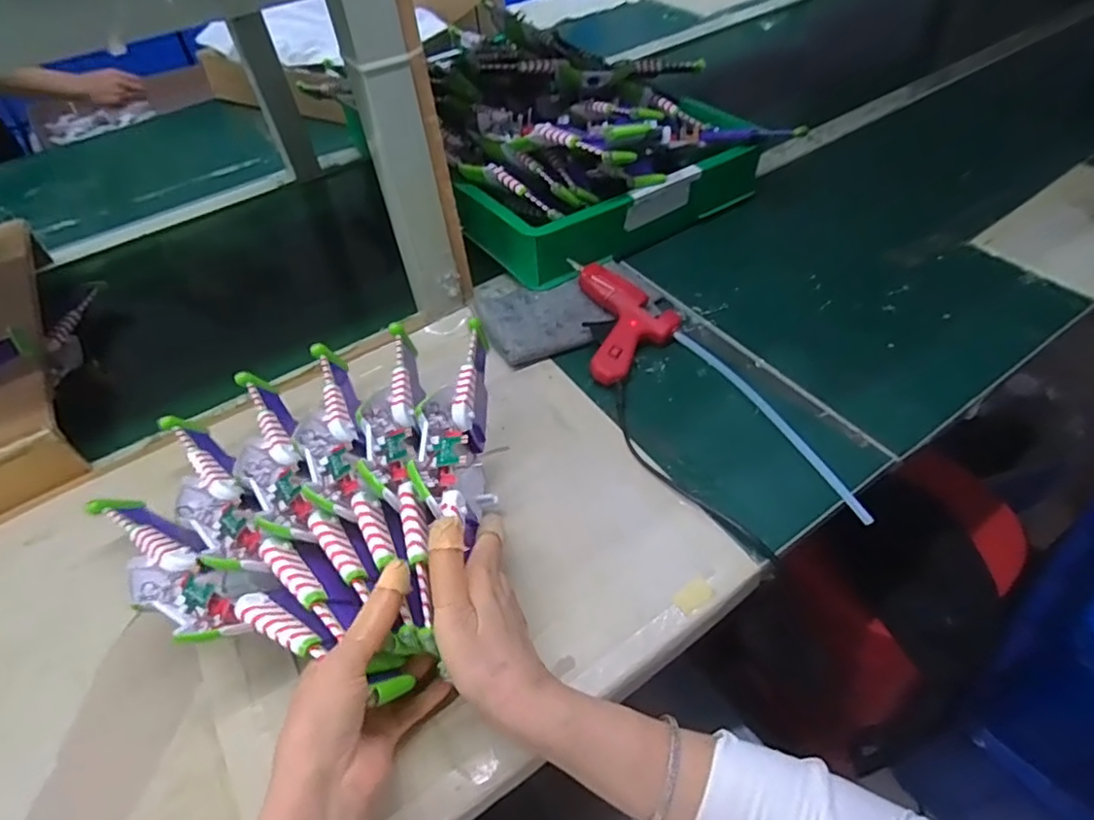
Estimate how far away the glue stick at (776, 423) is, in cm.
54.7
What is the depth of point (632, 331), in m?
0.598
